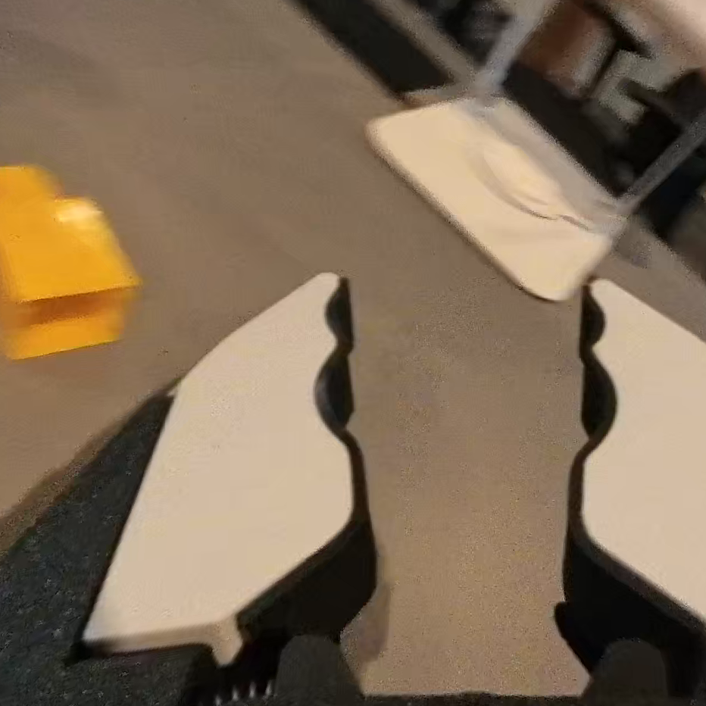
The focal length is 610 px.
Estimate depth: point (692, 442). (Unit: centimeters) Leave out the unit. 7.6
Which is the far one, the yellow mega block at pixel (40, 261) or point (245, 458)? yellow mega block at pixel (40, 261)
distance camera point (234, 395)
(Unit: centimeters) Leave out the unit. 9.7
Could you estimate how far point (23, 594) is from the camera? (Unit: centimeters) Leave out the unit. 7.3
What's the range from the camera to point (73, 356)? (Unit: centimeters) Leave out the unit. 22.2
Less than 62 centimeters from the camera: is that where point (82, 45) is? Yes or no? yes
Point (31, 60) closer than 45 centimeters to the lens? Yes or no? yes
